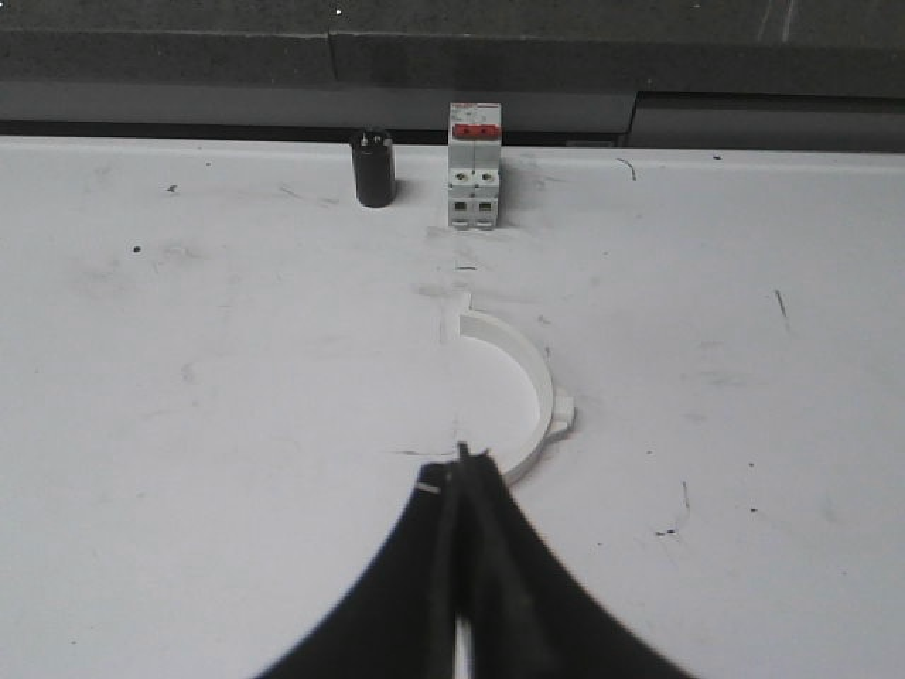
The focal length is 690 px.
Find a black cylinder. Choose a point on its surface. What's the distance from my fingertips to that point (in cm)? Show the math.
Where the fingertips would meet: pixel (466, 514), depth: about 11.7 cm
Black cylinder: pixel (372, 144), depth: about 48.5 cm
Ahead = object depth - fingertip depth = 48.5 - 11.7 = 36.8 cm
Right of the fingertips: about -5.6 cm
Down from the fingertips: about -15.6 cm
Total distance = sqrt(ahead^2 + right^2 + down^2) = sqrt(36.8^2 + (-5.6)^2 + (-15.6)^2) = 40.4 cm
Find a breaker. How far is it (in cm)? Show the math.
Position in the image: (475, 123)
Opposite edges: (475, 103), (475, 227)
Apparent size = 227 - 103 = 124 px
Real size: about 8.4 cm
Depth = focal length * real size / apparent size = 690 * 8.4 / 124 = 46.7 cm
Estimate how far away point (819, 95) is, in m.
0.517
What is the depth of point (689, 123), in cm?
54.7
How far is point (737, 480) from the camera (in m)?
0.384
